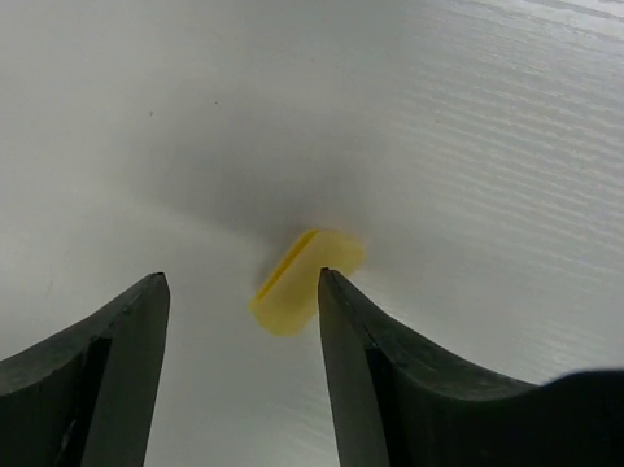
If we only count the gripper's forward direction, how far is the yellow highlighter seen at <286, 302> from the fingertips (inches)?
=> 0.7 inches
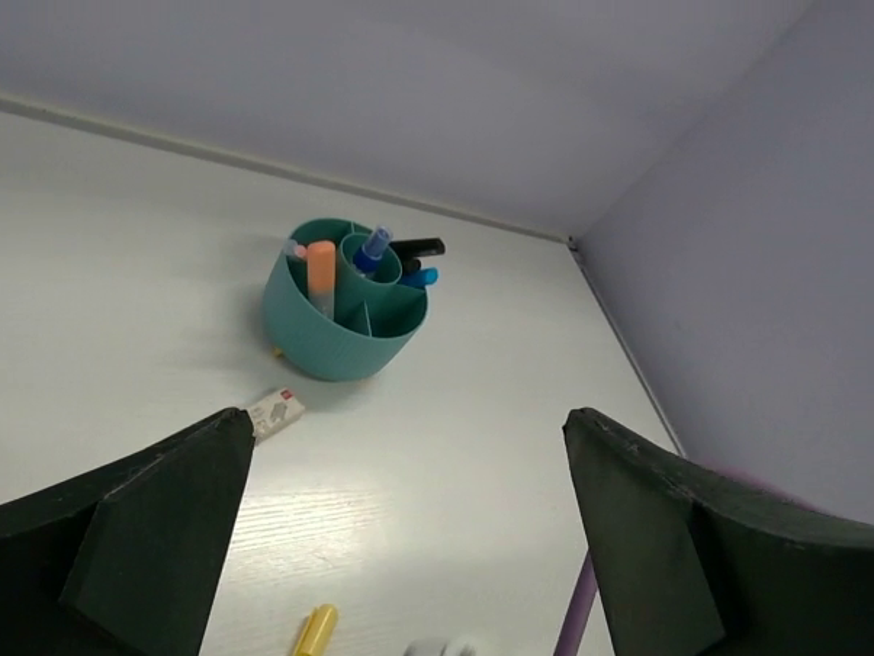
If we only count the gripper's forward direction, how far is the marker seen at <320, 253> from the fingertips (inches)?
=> 10.7 inches
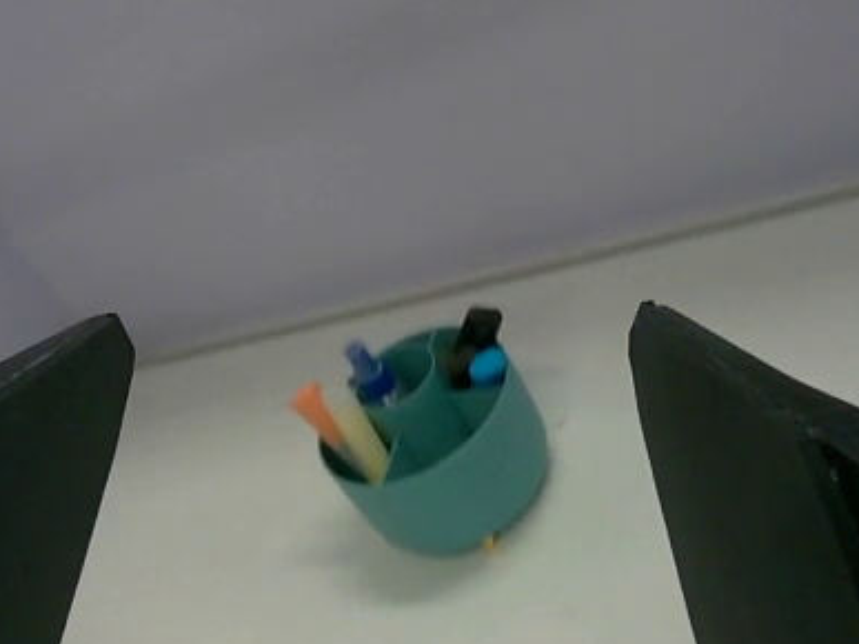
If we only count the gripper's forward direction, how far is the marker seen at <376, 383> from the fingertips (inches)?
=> 8.2 inches
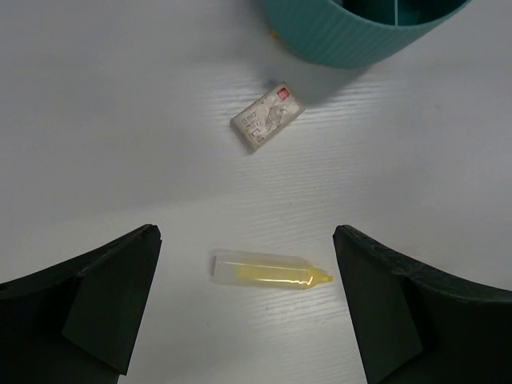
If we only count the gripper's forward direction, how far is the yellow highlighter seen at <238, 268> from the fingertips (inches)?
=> 1.5 inches
